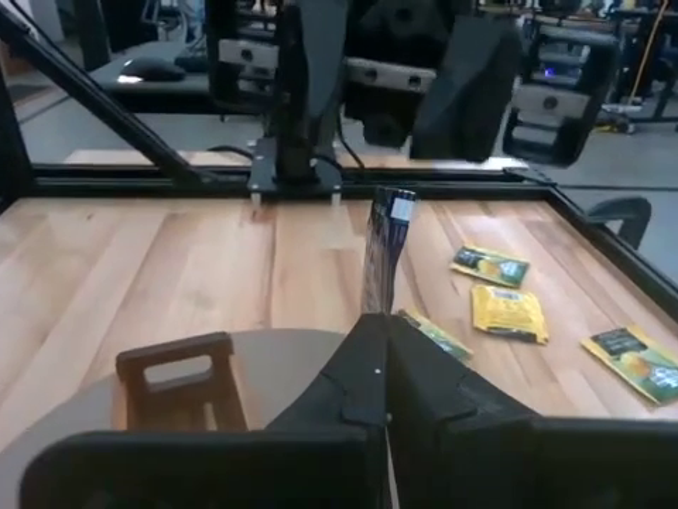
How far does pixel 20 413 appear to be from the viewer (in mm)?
312

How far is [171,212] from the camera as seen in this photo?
1.887 feet

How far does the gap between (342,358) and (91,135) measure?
3683 mm

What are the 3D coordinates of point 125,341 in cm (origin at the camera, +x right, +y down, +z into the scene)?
(-17.7, 7.2, 37.7)

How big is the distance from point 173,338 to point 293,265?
0.151 m

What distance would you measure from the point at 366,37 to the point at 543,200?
1.753 feet

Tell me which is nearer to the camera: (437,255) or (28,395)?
(28,395)

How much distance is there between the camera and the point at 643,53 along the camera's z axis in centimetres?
385.8

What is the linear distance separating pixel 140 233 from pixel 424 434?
0.521 m

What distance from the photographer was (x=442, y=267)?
498 mm

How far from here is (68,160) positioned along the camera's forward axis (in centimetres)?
68.4

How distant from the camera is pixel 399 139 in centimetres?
23.1

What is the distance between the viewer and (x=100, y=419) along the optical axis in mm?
309

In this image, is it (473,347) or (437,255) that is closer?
(473,347)

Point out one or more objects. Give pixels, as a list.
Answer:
- dark tea sachet [382,255]

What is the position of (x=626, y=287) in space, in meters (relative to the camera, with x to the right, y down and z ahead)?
(0.305, 0.035, 0.483)

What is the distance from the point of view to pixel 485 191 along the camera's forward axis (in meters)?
0.654

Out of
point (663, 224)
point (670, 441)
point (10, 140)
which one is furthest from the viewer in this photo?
point (663, 224)
